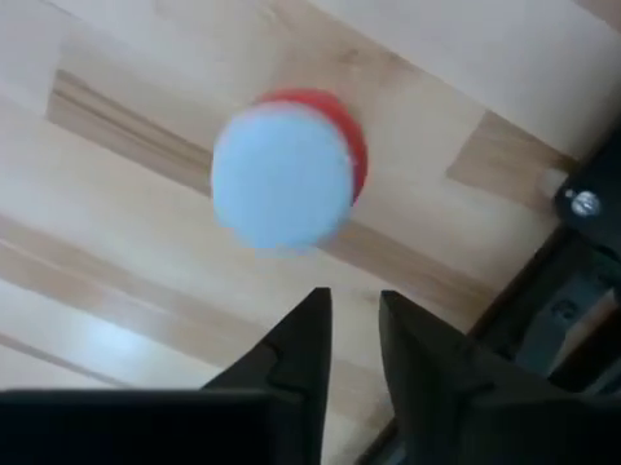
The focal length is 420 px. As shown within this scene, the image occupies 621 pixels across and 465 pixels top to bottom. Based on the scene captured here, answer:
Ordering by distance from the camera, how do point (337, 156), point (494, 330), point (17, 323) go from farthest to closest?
point (17, 323) → point (494, 330) → point (337, 156)

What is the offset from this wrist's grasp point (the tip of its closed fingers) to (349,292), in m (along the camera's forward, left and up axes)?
(0.094, -0.007, -0.010)

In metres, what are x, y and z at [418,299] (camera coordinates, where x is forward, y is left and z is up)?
(0.202, -0.052, -0.032)

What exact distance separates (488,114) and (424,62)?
33 mm

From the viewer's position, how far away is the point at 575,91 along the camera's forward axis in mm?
157

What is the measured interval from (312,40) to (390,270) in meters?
0.105

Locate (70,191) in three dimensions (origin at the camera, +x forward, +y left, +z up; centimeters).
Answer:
(18.7, 10.6, 1.8)

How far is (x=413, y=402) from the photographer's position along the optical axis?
7.9 cm

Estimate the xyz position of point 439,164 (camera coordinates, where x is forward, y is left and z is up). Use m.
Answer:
(0.173, -0.053, 0.028)

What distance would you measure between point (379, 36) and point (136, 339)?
0.187 metres

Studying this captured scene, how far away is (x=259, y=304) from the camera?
0.208 m

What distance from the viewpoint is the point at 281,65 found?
0.159 metres

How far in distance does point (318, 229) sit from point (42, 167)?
158 mm

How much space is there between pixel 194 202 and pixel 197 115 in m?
0.038

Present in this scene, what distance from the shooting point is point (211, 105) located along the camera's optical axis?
16.7 cm

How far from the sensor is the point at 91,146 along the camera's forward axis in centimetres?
17.7

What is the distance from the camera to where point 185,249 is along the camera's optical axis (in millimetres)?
197

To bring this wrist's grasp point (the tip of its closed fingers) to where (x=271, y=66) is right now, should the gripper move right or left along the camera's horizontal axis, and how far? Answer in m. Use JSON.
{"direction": "left", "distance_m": 0.027}

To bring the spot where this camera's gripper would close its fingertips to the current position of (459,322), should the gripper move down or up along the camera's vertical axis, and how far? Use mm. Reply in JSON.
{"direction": "down", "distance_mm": 26}

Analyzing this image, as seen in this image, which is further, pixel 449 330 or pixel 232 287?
pixel 232 287

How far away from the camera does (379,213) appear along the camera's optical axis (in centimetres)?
18.4

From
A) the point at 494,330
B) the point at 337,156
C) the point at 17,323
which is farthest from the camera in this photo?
the point at 17,323

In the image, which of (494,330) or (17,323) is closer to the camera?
(494,330)

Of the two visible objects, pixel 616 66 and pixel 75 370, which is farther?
pixel 75 370

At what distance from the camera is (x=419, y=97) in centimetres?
16.2

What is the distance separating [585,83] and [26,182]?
234 millimetres

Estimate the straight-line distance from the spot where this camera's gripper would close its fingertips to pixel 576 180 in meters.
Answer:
0.100
